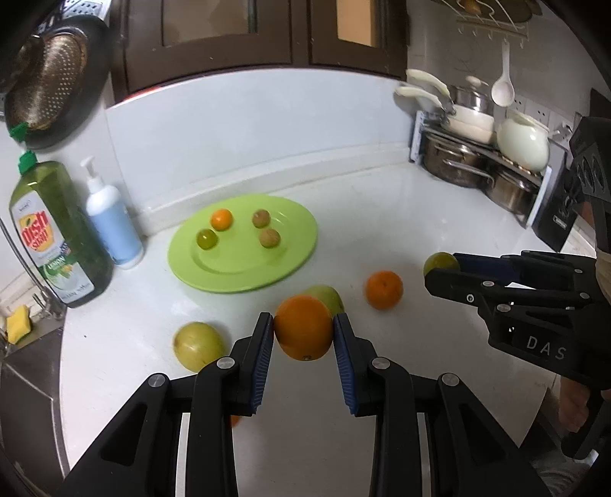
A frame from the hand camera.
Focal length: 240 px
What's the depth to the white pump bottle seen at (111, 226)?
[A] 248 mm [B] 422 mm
[A]
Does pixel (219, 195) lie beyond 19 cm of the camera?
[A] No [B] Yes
[B]
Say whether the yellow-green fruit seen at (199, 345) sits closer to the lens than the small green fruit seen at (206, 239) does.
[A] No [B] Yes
[B]
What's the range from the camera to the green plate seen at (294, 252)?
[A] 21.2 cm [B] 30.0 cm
[B]
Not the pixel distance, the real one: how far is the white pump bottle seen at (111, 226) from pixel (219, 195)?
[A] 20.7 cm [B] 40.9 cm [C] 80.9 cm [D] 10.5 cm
[A]
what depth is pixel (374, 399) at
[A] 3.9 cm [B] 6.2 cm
[B]
